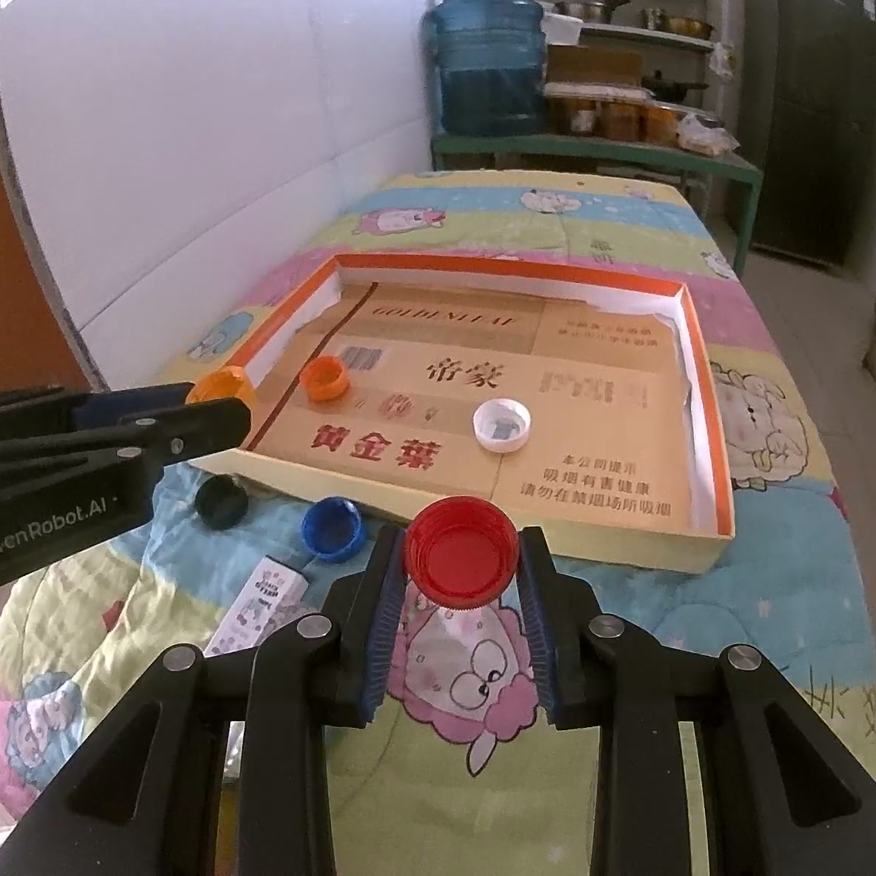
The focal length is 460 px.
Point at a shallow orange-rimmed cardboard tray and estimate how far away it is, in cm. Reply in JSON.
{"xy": [623, 463], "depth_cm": 23.7}
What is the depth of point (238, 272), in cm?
42.6
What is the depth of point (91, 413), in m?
0.129
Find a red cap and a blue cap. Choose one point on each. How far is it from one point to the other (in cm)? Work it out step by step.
Red cap: pixel (463, 543), depth ≈ 11.7 cm
Blue cap: pixel (331, 529), depth ≈ 21.1 cm
Offset in the image plane ≈ 6.8 cm
Depth offset = 21.1 − 11.7 = 9.4 cm
Distance = √(offset in the image plane² + depth offset²) = √(6.8² + 9.4²) = 11.6 cm
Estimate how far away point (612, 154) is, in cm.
88.9
